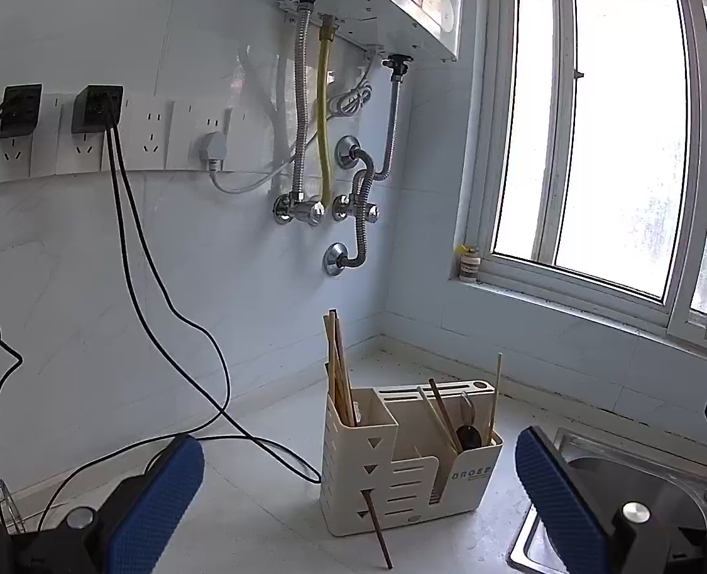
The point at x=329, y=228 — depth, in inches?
Roughly 28 in.

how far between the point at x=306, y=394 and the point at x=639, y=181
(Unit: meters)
Just about 0.86 m.

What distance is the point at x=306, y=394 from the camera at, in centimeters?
Estimated at 72 cm.

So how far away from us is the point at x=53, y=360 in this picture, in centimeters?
35 cm, roughly.

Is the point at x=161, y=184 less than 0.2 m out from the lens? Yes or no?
no

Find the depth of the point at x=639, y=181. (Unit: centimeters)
Around 67 cm.

